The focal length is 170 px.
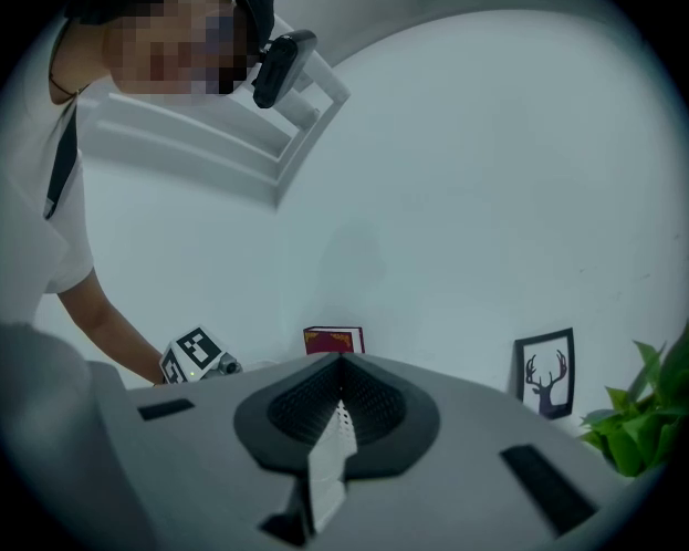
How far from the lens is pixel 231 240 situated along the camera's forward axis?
0.53m

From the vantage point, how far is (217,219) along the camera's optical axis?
0.48 meters

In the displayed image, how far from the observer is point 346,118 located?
0.50m

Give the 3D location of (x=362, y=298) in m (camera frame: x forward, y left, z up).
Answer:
(0.457, -0.049, -0.063)

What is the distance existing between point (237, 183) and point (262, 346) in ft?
2.17

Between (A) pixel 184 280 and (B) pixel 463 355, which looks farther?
(A) pixel 184 280

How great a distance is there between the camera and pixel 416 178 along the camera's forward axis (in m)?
0.38

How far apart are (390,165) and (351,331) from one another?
1.506 ft

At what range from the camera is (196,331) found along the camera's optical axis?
190mm

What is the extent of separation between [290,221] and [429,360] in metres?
0.66

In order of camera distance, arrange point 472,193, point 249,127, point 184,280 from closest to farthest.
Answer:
point 472,193 < point 184,280 < point 249,127

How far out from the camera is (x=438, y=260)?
35.6 cm

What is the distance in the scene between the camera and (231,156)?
0.53m

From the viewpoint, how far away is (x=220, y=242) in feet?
1.61

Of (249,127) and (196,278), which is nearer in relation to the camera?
(196,278)

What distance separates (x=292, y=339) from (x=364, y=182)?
1.999 ft

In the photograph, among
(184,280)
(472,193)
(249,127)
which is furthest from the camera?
(249,127)

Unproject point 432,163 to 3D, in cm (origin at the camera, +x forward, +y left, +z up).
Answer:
(35.4, -23.1, 28.9)

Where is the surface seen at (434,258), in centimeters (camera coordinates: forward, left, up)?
(36.1, -20.9, 3.9)

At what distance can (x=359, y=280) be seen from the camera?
1.515 ft

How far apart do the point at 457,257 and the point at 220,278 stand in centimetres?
68.6

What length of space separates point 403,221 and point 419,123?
1.050 ft

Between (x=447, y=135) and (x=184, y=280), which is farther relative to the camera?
(x=184, y=280)
